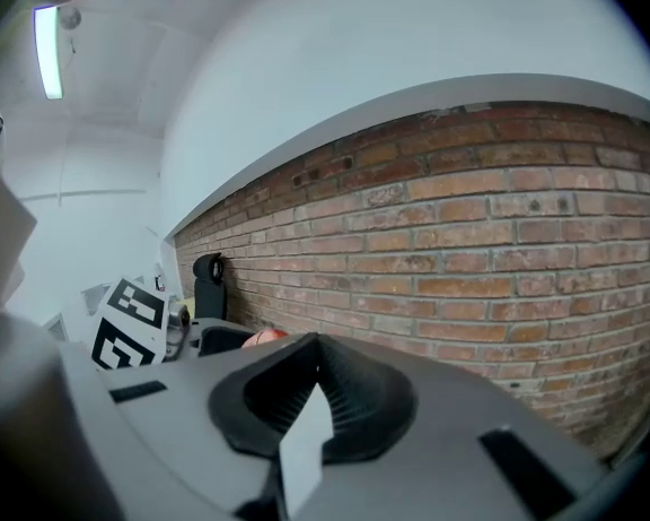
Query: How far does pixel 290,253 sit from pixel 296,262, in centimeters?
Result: Straight line: 4.0 centimeters.
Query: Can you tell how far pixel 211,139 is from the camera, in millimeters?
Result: 571 millimeters.
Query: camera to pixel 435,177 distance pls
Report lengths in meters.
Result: 0.320 meters or so.
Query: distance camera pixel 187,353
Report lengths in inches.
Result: About 5.4 inches.
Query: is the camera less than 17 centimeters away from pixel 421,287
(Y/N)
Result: N
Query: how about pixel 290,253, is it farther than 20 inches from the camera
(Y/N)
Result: Y
